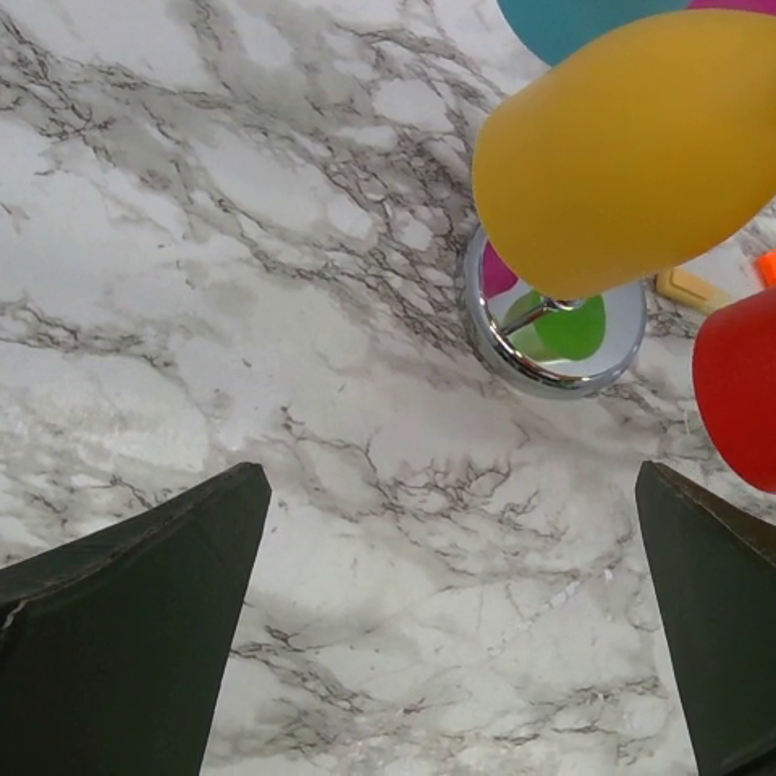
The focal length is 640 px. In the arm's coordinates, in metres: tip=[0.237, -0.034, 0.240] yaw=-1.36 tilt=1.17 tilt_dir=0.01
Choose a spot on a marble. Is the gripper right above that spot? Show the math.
Marble: pixel (214, 202)
Where the gripper would land: (296, 523)
Gap right in the image ≈ -0.061 m
Gap up in the image ≈ 0.183 m
Image right, in the arm's axes = (cos(yaw), sin(yaw)) = (cos(-1.36), sin(-1.36)) = (0.209, -0.978)
Image up, in the arm's axes = (-sin(yaw), cos(yaw)) = (0.978, 0.209)
Move = gap right × image right + gap up × image up = -0.061 × (0.209, -0.978) + 0.183 × (0.978, 0.209) = (0.166, 0.098) m
Goal = tip + move = (0.237, -0.034) + (0.166, 0.098) = (0.403, 0.064) m
Length of the move = √(0.166² + 0.098²) = 0.193 m
Lined up (within 0.02 m)? 0.193 ≥ 0.02, so no
